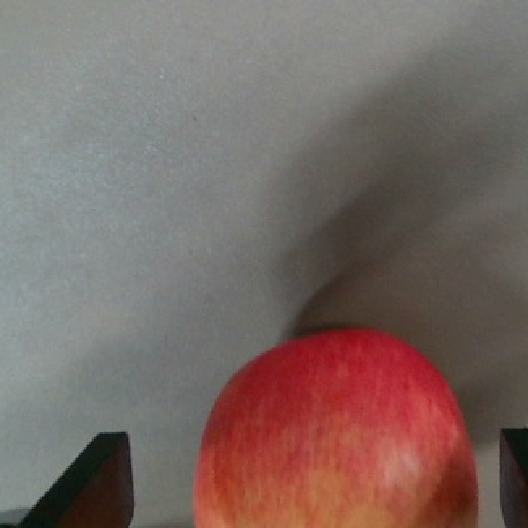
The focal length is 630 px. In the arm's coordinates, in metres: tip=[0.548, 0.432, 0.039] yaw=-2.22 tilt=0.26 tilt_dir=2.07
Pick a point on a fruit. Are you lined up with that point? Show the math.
Fruit: at (334, 491)
Where the gripper would land: (317, 442)
Offset right in the picture ~ 0.008 m
Offset up in the picture ~ 0.009 m (as if seen from straight overhead; perspective puts the point's pixel below the landing spot)
Picture right, in the arm's axes = (cos(yaw), sin(yaw)) = (cos(-2.22), sin(-2.22)) = (-0.605, -0.797)
Picture up, in the arm's axes = (-sin(yaw), cos(yaw)) = (0.797, -0.605)
Move = offset right * picture right + offset up * picture up = 0.008 * (-0.605, -0.797) + 0.009 * (0.797, -0.605) = (0.002, -0.012) m
Target = tip + move = (0.548, 0.432) + (0.002, -0.012) = (0.550, 0.420) m
Distance to move = sqrt(0.002**2 + (-0.012)**2) = 0.012 m
Lined up (within 0.02 m)? 0.012 < 0.02, so yes
